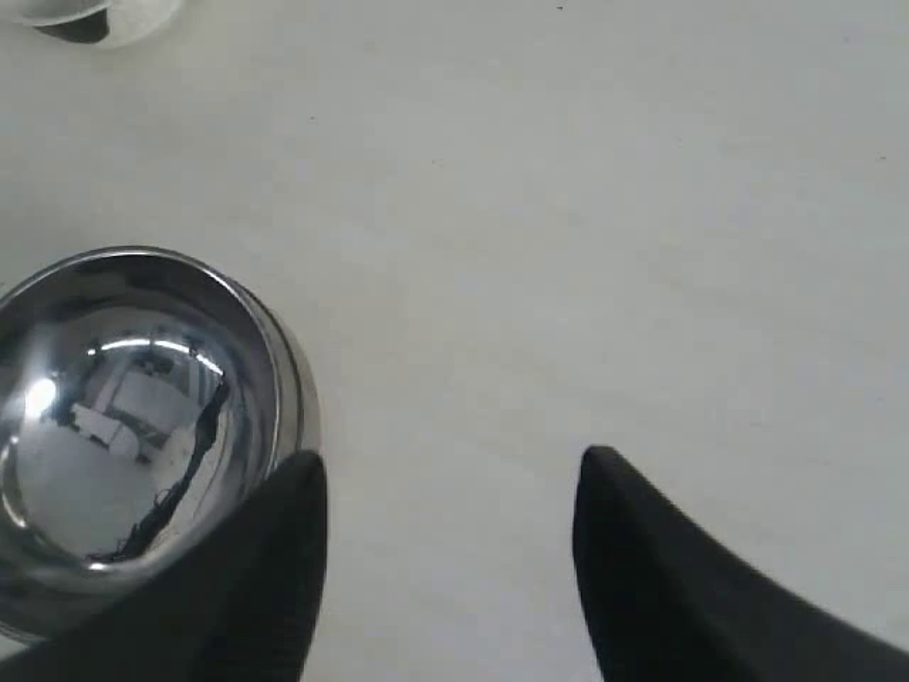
the dimpled steel bowl at x=159, y=391 ahead of fingertips along the tool axis = 15 centimetres
sideways move to the dimpled steel bowl at x=159, y=391 = Left by 11 centimetres
